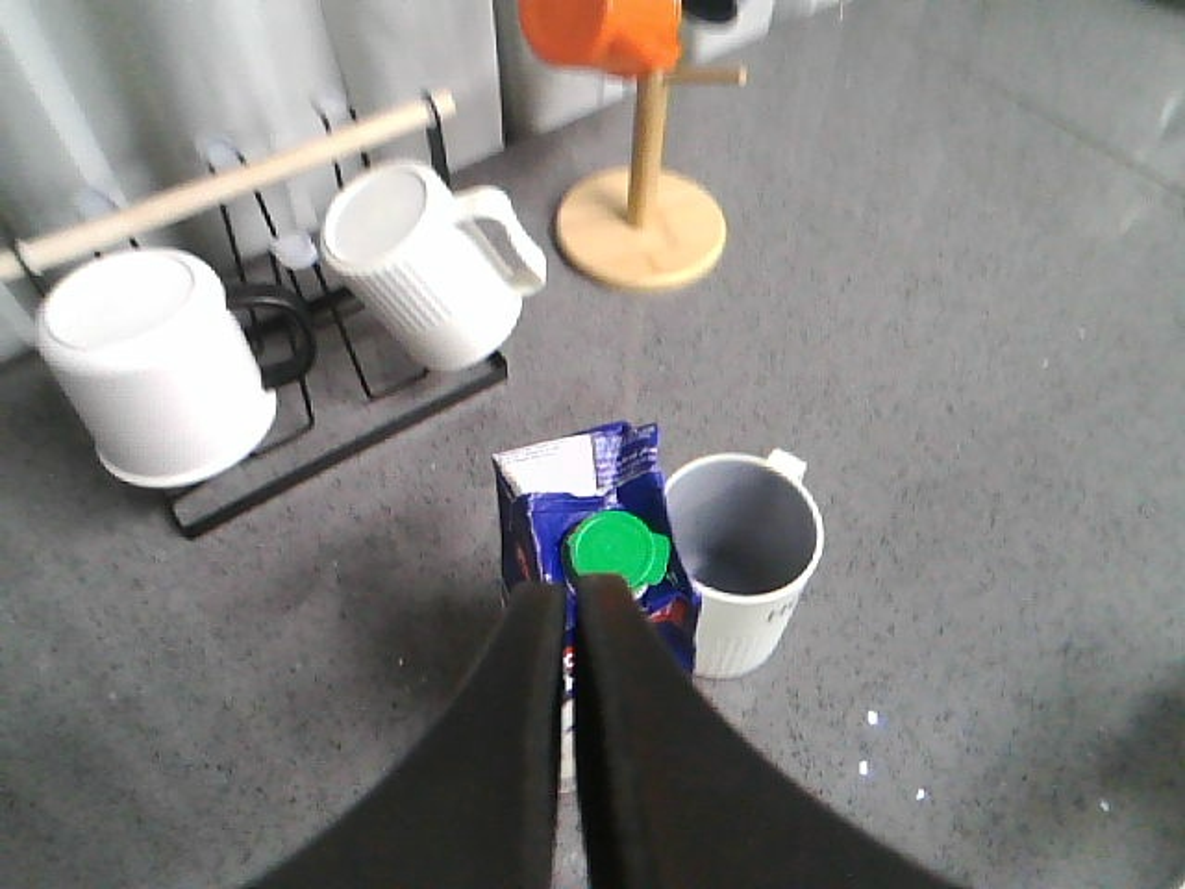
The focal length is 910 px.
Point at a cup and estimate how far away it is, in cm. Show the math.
Pixel: (747, 523)
Endpoints: (735, 455), (768, 656)
Apparent span = sqrt((768 - 735)^2 + (656 - 455)^2) = 204 px
Actual span: about 10.9 cm
Distance from the camera = focal length * actual span / apparent span = 910 * 10.9 / 204 = 48.6 cm
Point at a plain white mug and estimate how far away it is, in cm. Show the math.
Pixel: (145, 350)
Endpoints: (128, 250), (242, 456)
Apparent span = sqrt((242 - 128)^2 + (456 - 250)^2) = 235 px
Actual span: about 11.6 cm
Distance from the camera = focal length * actual span / apparent span = 910 * 11.6 / 235 = 44.9 cm
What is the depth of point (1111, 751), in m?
0.468
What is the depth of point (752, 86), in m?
0.836
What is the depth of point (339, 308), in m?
0.648
